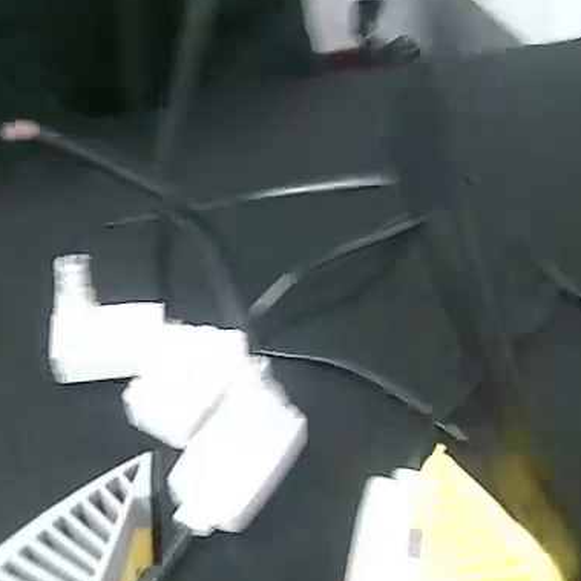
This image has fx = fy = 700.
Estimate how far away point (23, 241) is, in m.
0.37
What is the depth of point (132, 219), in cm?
37.2
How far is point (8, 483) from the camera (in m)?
0.28
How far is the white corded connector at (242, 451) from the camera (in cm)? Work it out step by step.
True size ≈ 5.9 cm
Opposite edges: (189, 528), (283, 393)
Size in pixels = √((283 − 189)² + (528 − 393)²) = 165 px
Distance = focal length × true size / size in pixels = 700 × 5.9 / 165 = 25.0 cm
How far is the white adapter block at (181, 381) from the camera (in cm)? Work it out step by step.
True size ≈ 5.2 cm
Opposite edges: (150, 432), (215, 328)
Size in pixels = √((215 − 150)² + (432 − 328)²) = 123 px
Distance = focal length × true size / size in pixels = 700 × 5.2 / 123 = 29.6 cm
